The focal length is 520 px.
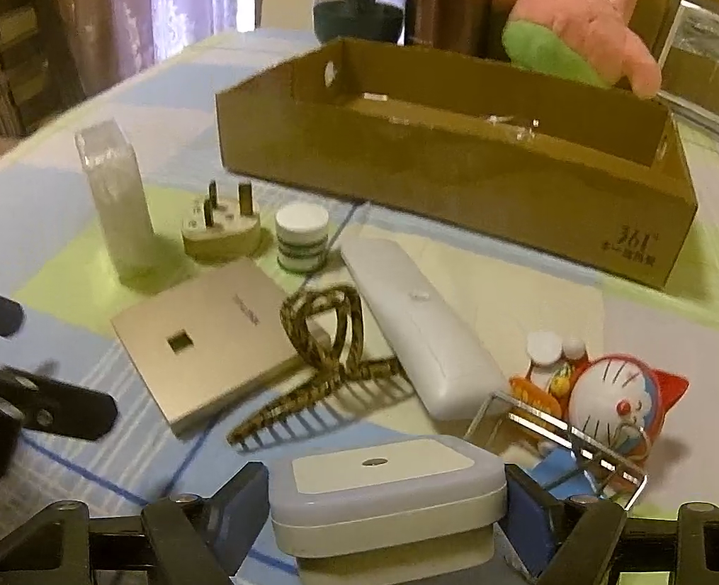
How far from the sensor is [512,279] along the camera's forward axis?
30.4 centimetres

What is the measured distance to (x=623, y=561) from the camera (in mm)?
76

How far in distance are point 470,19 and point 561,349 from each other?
530 mm

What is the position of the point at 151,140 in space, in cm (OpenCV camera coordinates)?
(-19.1, -14.3, 45.0)

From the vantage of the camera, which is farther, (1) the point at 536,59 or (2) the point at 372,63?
(1) the point at 536,59

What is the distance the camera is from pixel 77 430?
0.158m

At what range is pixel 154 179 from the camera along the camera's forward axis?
39.3 cm

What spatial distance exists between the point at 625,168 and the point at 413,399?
34.3cm

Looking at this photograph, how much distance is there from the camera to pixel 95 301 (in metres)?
0.283

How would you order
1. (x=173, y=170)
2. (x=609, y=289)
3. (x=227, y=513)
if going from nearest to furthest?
(x=227, y=513), (x=609, y=289), (x=173, y=170)

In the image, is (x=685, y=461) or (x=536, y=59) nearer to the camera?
(x=685, y=461)

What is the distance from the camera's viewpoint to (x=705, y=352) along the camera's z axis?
261mm

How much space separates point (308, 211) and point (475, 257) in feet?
0.342

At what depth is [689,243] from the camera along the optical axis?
349 millimetres

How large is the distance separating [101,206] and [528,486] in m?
0.250

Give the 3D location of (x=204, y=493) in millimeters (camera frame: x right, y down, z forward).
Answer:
(-63, 79, 195)

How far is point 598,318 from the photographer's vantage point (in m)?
0.281

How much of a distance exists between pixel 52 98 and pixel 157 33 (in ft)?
2.193

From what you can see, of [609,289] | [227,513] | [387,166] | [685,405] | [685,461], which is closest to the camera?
[227,513]

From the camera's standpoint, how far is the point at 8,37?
162.3 centimetres

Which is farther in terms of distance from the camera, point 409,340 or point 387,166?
point 387,166

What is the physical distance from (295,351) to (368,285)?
52mm

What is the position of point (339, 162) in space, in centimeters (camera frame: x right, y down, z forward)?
(-1.4, -8.8, 35.2)
